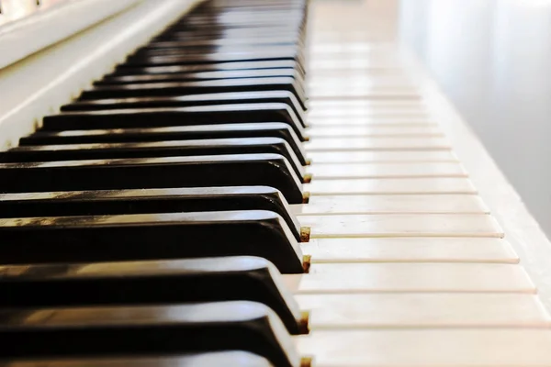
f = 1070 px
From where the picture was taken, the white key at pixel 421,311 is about 23.9 centimetres away.
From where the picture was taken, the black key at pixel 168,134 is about 31.9 centimetres away.
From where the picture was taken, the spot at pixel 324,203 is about 29.3 centimetres away.
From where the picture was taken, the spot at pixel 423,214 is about 28.5 centimetres away.
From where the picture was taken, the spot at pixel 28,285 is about 23.2 centimetres away.
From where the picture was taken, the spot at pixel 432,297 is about 24.4 centimetres away.
